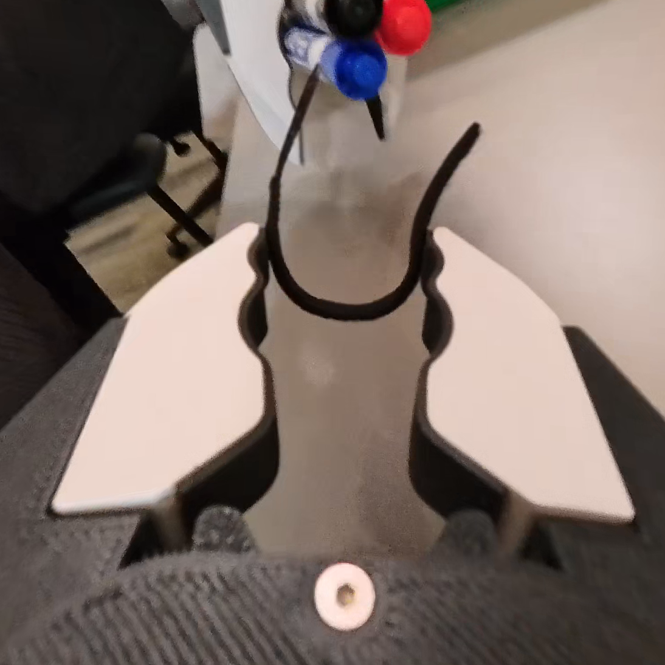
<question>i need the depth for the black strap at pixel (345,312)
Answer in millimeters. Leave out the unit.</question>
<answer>138</answer>
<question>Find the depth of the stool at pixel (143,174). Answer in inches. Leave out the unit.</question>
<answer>15.1</answer>
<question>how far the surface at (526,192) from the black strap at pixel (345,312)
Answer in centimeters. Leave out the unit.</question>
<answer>13.8</answer>
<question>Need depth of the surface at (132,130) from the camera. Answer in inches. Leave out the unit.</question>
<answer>13.0</answer>
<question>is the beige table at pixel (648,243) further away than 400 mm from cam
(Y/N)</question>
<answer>N.</answer>
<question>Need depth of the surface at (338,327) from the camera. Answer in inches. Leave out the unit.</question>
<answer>9.3</answer>
